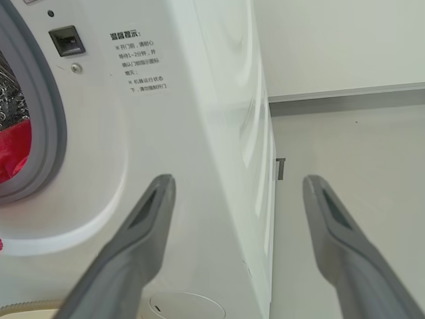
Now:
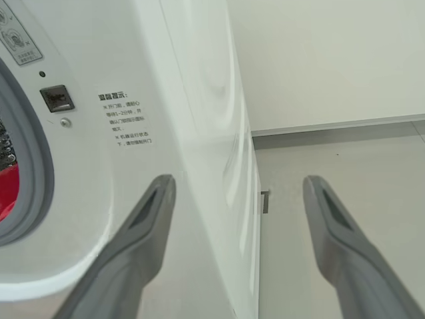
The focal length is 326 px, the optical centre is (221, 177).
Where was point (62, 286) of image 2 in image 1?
[78, 242]
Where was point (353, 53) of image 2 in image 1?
[378, 12]
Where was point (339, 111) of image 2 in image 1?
[360, 76]
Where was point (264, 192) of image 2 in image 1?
[280, 159]
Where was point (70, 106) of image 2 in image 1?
[80, 49]
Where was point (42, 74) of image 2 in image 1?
[50, 13]
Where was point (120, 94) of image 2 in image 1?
[133, 32]
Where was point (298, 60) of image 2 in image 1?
[318, 19]
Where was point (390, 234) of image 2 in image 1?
[409, 202]
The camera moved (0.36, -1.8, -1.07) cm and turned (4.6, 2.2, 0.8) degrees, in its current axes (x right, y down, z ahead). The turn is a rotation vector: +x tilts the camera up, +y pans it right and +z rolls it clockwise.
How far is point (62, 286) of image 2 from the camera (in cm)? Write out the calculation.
Match in image 1: (78, 242)
Lens distortion: small
Without the rotation = (78, 242) rotated by (-4.6, -2.2, -0.8) degrees = (61, 273)
Parallax in y = 273 - 286 = -13 px
Pixels from centre = 273 - 177 = 96 px
Depth = (focal length * move down - pixels from centre * move ahead) / parallax = (326 * (-1.8) - 96 * (-1.07)) / (-13) = (-586.8 - (-102.72)) / (-13) = -484.08 / (-13) = 37.2 cm
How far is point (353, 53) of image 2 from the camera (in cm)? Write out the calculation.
Match in image 1: (378, 12)
Lens distortion: small
Without the rotation = (378, 12) rotated by (-4.6, -2.2, -0.8) degrees = (356, 44)
Parallax in y = 44 - 53 = -9 px, too small to triangulate
Estimated depth ~ 76.6 cm
